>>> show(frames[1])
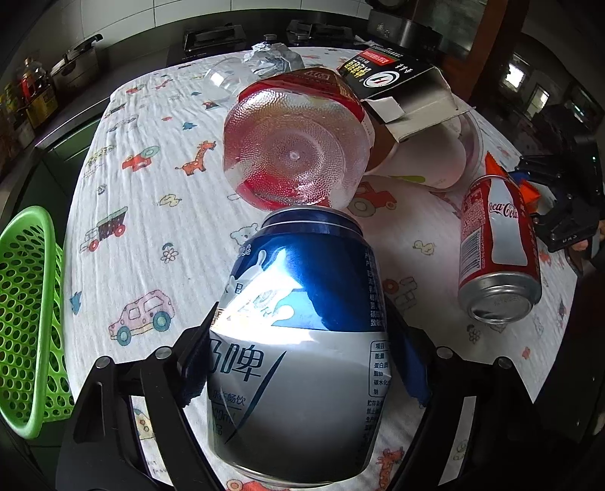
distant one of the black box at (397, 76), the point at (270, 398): black box at (397, 76)
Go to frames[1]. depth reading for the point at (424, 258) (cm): 16.0
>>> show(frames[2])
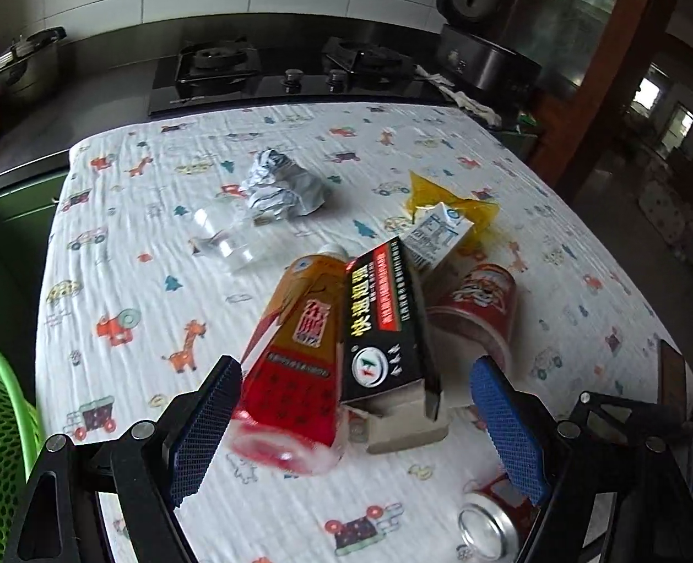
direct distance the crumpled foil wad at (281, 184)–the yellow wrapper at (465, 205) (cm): 19.0
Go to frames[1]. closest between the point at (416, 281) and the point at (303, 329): point at (303, 329)
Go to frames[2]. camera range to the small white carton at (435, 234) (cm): 29.4
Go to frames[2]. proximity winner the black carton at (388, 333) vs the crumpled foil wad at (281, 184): black carton
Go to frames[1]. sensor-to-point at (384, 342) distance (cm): 7.6
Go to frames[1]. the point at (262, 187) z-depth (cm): 10.8
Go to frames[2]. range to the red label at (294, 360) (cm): 17.1
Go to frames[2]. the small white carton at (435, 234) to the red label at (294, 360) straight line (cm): 18.3
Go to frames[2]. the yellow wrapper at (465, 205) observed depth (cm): 33.7
